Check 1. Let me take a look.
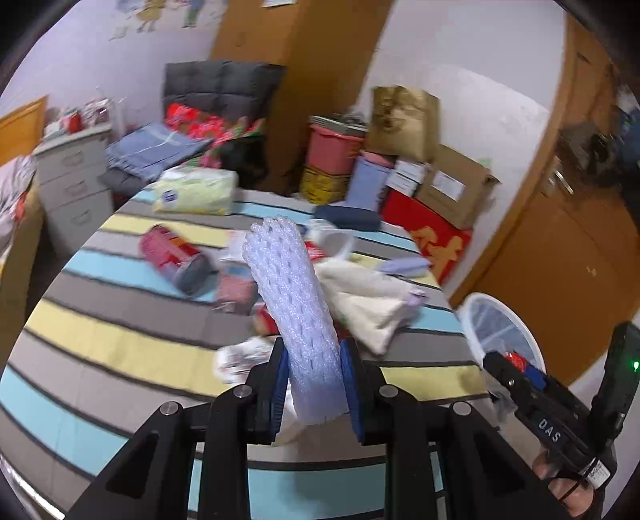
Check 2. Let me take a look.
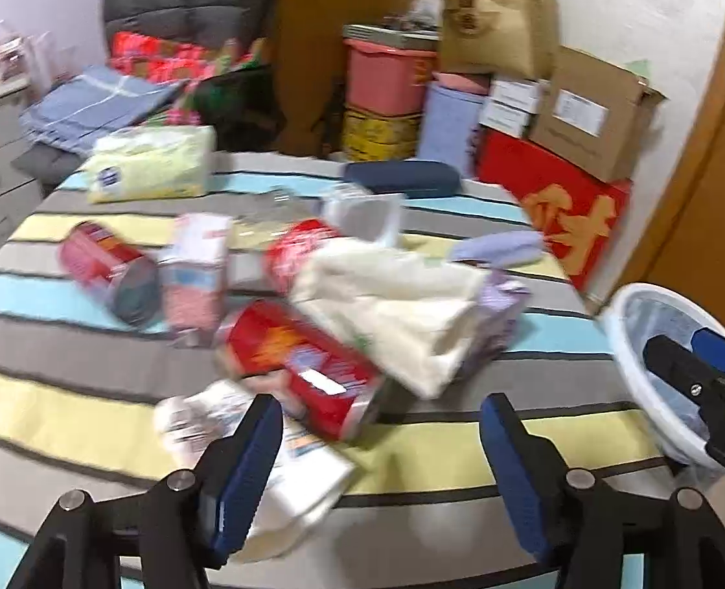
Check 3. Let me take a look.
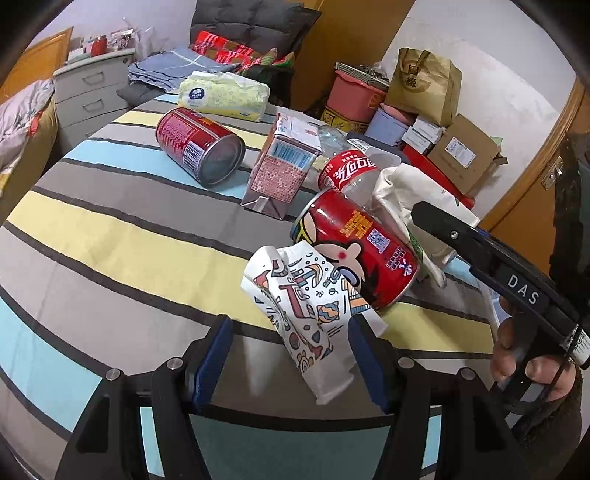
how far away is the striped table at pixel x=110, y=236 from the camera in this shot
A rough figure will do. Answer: The camera's distance to the striped table at pixel x=110, y=236 comes out to 0.12 m.
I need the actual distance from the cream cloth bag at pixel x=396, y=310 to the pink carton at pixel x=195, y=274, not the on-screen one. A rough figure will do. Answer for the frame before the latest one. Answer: The distance separating the cream cloth bag at pixel x=396, y=310 and the pink carton at pixel x=195, y=274 is roughly 0.11 m.
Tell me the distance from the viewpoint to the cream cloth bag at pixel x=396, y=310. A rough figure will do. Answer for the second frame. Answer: The camera depth at the cream cloth bag at pixel x=396, y=310 is 0.20 m.
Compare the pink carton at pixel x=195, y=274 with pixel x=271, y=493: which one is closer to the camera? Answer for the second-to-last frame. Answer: Of the pink carton at pixel x=195, y=274 and pixel x=271, y=493, the shallower in depth is pixel x=271, y=493.
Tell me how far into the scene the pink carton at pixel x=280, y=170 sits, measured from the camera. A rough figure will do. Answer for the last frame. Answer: The distance between the lens and the pink carton at pixel x=280, y=170 is 0.14 m.
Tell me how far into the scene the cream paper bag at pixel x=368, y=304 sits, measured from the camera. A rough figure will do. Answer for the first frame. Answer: The cream paper bag at pixel x=368, y=304 lies at roughly 0.21 m from the camera.
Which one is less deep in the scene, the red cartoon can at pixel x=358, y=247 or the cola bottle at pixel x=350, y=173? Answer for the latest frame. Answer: Of the red cartoon can at pixel x=358, y=247 and the cola bottle at pixel x=350, y=173, the lower depth value goes to the red cartoon can.
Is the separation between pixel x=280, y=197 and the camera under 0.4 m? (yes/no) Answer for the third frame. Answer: Yes.
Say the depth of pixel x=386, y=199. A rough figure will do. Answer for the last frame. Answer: Pixel x=386, y=199 has a depth from the camera of 0.14 m.
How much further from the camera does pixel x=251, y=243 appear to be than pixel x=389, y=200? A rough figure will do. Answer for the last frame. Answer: The front-to-back separation from pixel x=389, y=200 back to pixel x=251, y=243 is 0.02 m.
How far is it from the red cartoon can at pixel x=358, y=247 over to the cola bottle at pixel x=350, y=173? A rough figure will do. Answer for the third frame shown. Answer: The real-world distance between the red cartoon can at pixel x=358, y=247 and the cola bottle at pixel x=350, y=173 is approximately 0.08 m.
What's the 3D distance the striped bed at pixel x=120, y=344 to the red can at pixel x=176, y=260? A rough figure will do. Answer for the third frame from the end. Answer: The distance separating the striped bed at pixel x=120, y=344 and the red can at pixel x=176, y=260 is roughly 0.10 m.
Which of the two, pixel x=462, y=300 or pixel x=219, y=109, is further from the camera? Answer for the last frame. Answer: From the camera's viewpoint, the farther of pixel x=462, y=300 and pixel x=219, y=109 is pixel x=219, y=109.
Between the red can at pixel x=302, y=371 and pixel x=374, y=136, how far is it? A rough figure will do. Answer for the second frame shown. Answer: The Euclidean distance from pixel x=374, y=136 to the red can at pixel x=302, y=371 measures 0.99 m.
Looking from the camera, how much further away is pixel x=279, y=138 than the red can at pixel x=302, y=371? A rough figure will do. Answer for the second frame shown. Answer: The camera's distance to pixel x=279, y=138 is greater than its distance to the red can at pixel x=302, y=371 by 0.85 m.
